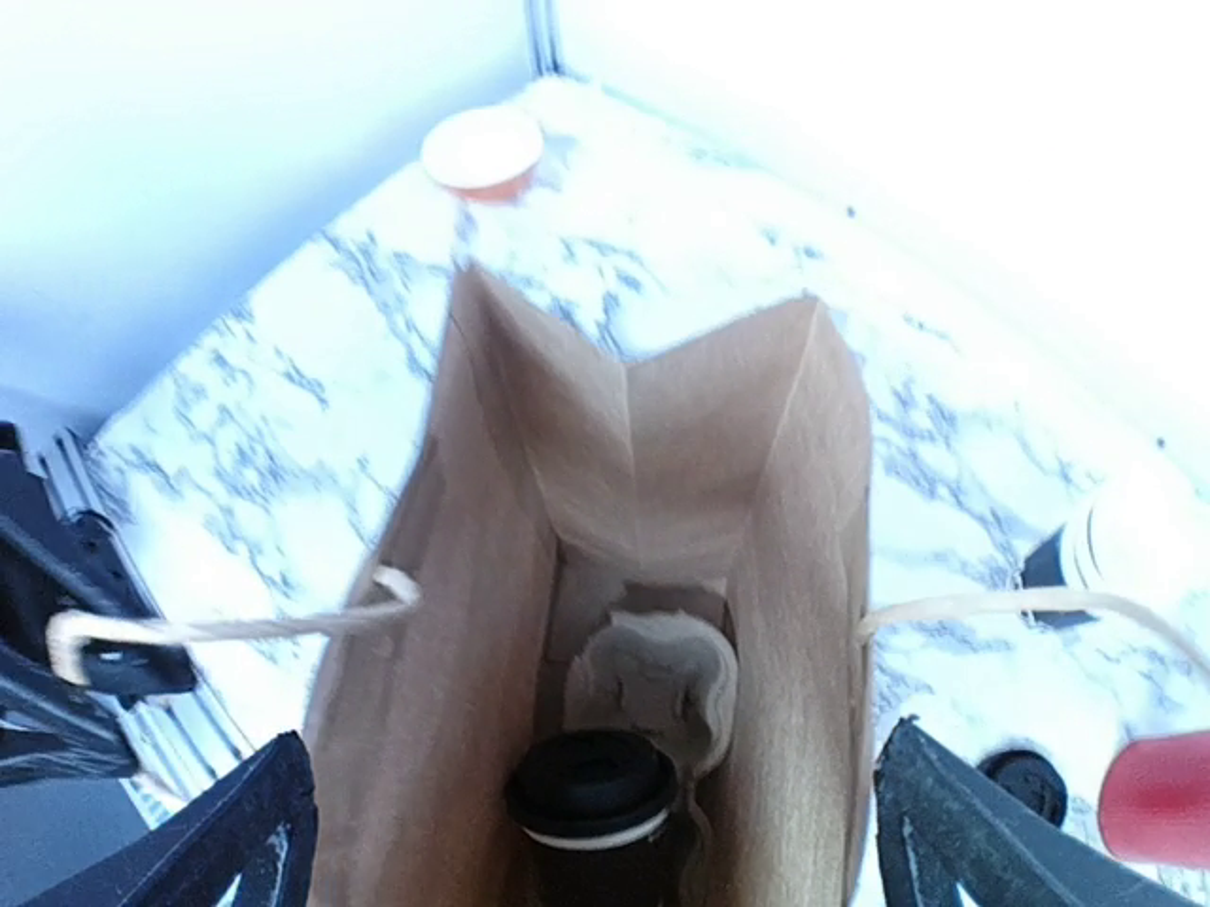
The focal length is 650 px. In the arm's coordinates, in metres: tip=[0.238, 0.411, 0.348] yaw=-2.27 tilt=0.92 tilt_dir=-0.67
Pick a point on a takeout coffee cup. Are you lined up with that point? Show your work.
Takeout coffee cup: pixel (590, 794)
Spot straight below the gripper: (614, 760)
Gap right in the image ≈ -0.011 m
Gap up in the image ≈ -0.016 m
Image right, in the arm's axes = (cos(yaw), sin(yaw)) = (cos(-2.27), sin(-2.27)) = (-0.644, -0.765)
Image up, in the arm's axes = (-sin(yaw), cos(yaw)) = (0.765, -0.644)
Move = gap right × image right + gap up × image up = -0.011 × (-0.644, -0.765) + (-0.016) × (0.765, -0.644) = (-0.005, 0.019) m
Target = tip + move = (0.238, 0.411) + (-0.005, 0.019) = (0.233, 0.430) m
Distance to move = √((-0.005)² + 0.019²) = 0.01965 m
Lined up (within 0.02 m)? 0.01965 < 0.02, so yes
